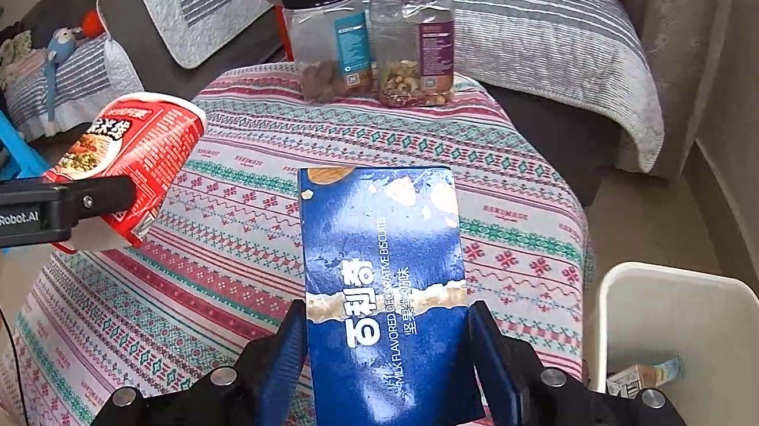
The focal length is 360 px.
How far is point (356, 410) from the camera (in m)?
0.097
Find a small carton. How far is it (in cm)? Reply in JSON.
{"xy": [650, 375], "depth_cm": 28.5}
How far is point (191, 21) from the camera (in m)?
0.701
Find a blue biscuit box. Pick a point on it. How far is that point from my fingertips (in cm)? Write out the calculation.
Where the fingertips would meet: pixel (394, 319), depth ≈ 12.9 cm
Blue biscuit box: pixel (384, 300), depth ≈ 10.9 cm
Forward = object depth - fingertip depth = 10.9 - 12.9 = -2.0 cm
Right of the fingertips ≈ -0.3 cm
Down from the fingertips ≈ -1.2 cm
Distance = √(forward² + right² + down²) = √((-2.0)² + (-0.3)² + (-1.2)²) = 2.4 cm
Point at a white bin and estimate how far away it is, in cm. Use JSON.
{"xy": [684, 307], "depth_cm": 26.3}
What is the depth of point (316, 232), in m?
0.113
